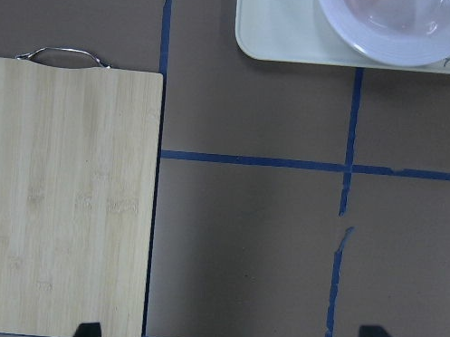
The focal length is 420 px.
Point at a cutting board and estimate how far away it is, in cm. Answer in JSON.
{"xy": [54, 156], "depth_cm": 50.5}
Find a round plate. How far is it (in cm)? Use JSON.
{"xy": [415, 24], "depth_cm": 51.1}
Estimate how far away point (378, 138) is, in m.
0.521
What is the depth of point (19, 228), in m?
0.510
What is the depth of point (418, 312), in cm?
54.1
